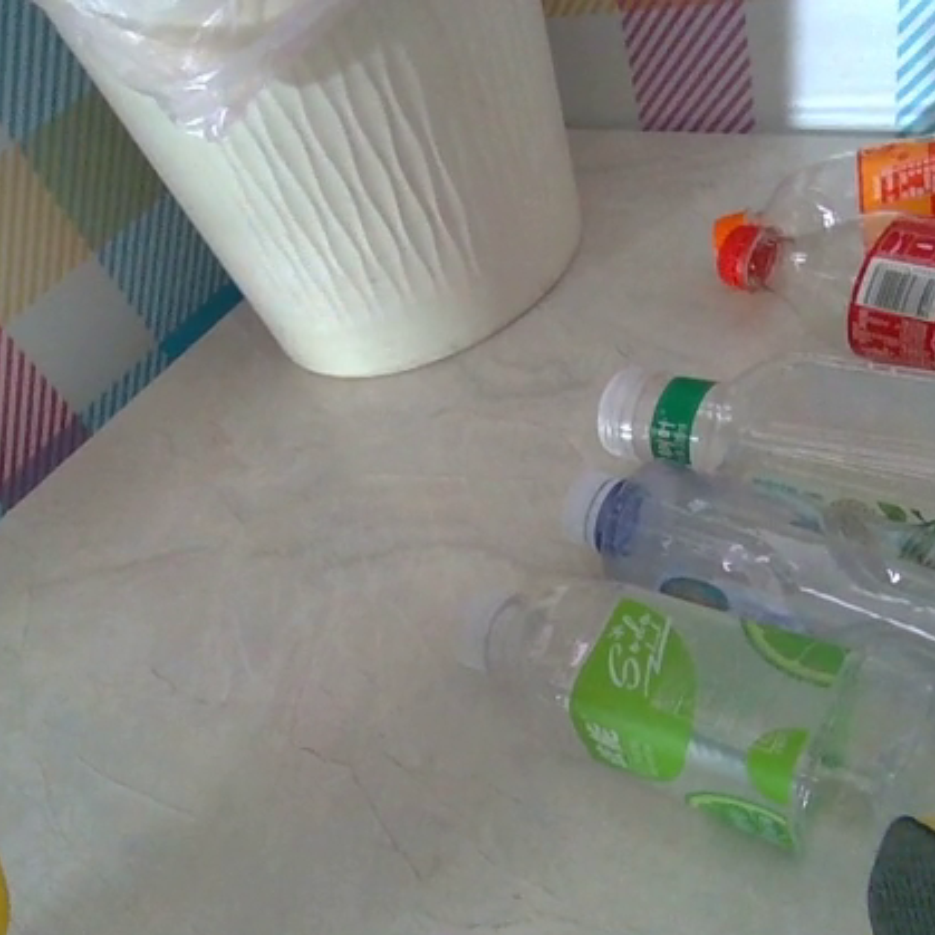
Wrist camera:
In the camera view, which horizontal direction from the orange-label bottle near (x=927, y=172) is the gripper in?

left

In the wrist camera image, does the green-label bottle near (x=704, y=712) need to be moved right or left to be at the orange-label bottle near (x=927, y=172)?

right

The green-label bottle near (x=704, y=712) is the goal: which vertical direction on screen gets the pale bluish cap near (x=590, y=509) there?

down

